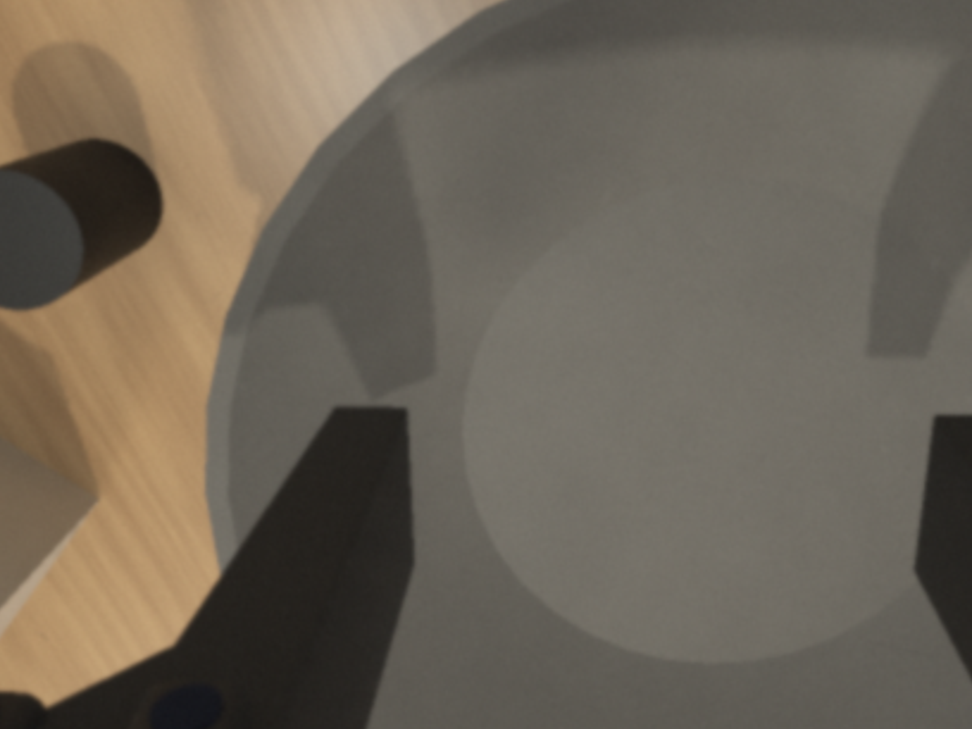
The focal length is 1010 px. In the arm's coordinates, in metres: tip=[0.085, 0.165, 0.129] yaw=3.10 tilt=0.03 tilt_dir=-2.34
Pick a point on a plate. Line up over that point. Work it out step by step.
Plate: pixel (746, 384)
Going straight down, the gripper lands at: (645, 387)
Error right in the image ≈ 0.016 m
Error up in the image ≈ 0.001 m
Image right, in the arm's axes = (cos(yaw), sin(yaw)) = (cos(3.10), sin(3.10)) = (-0.999, 0.042)
Image up, in the arm's axes = (-sin(yaw), cos(yaw)) = (-0.042, -0.999)
Move = error right × image right + error up × image up = 0.016 × (-0.999, 0.042) + 0.001 × (-0.042, -0.999) = (-0.016, 0.000) m
Target = tip + move = (0.085, 0.165) + (-0.016, 0.000) = (0.069, 0.165) m
Length of the move = √((-0.016)² + 0.000²) = 0.016 m
Lined up already (within 0.02 m)? 0.016 < 0.02, so yes
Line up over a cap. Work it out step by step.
Cap: pixel (46, 222)
Going straight down, the gripper lands at: (645, 387)
Error right in the image ≈ -0.074 m
Error up in the image ≈ 0.030 m
Image right, in the arm's axes = (cos(yaw), sin(yaw)) = (cos(3.10), sin(3.10)) = (-0.999, 0.042)
Image up, in the arm's axes = (-sin(yaw), cos(yaw)) = (-0.042, -0.999)
Move = error right × image right + error up × image up = -0.074 × (-0.999, 0.042) + 0.030 × (-0.042, -0.999) = (0.073, -0.033) m
Target = tip + move = (0.085, 0.165) + (0.073, -0.033) = (0.158, 0.132) m
Length of the move = √(0.073² + (-0.033)²) = 0.080 m
Lined up already (within 0.02 m)? 0.080 ≥ 0.02, so no
